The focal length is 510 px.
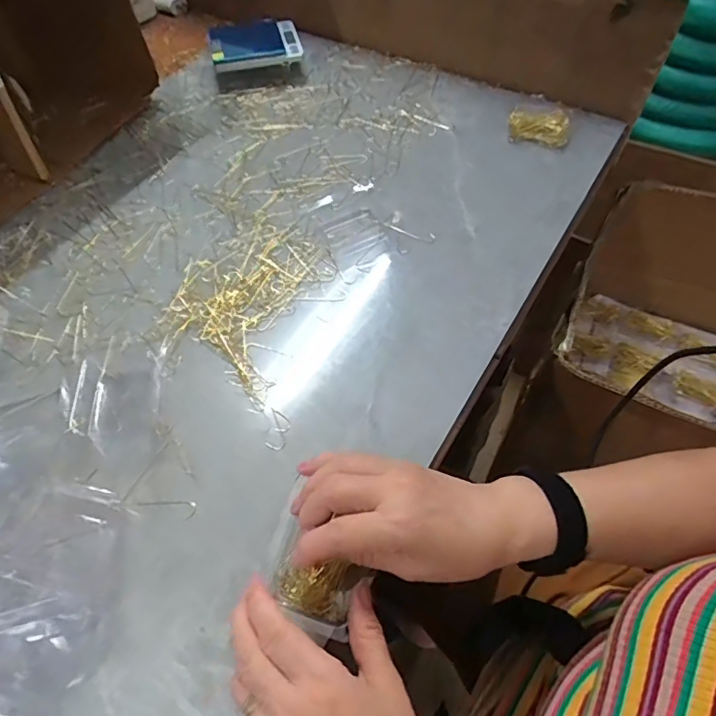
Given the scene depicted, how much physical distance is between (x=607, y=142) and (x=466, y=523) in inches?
21.99

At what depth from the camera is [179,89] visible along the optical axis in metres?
0.772

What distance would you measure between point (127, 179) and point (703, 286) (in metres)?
0.825

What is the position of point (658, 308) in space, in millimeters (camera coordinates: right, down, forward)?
(491, -81, 835)

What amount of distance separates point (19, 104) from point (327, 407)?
0.495 metres

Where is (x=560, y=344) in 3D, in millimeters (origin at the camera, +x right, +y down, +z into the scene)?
(224, -15, 564)

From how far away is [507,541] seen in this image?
1.033 ft

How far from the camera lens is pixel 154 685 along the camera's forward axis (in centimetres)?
32.2

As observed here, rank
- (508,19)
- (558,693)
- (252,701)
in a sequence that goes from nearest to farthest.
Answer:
(252,701) < (558,693) < (508,19)

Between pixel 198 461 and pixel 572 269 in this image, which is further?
pixel 572 269

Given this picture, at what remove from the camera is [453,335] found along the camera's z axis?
0.481m

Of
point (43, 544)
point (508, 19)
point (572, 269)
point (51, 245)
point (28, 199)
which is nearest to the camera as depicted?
point (43, 544)

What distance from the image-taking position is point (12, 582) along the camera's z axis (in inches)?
13.96

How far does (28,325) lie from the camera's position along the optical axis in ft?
1.632

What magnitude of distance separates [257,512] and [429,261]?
302mm

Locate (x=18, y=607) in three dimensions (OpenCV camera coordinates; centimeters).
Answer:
(-23.0, 16.9, 34.6)

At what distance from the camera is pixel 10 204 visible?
602mm

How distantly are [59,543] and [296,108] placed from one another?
60.8cm

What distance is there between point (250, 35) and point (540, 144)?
48.3 cm

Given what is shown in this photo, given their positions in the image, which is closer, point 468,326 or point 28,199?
point 468,326

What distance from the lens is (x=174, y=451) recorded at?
41.2cm

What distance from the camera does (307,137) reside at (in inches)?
26.54
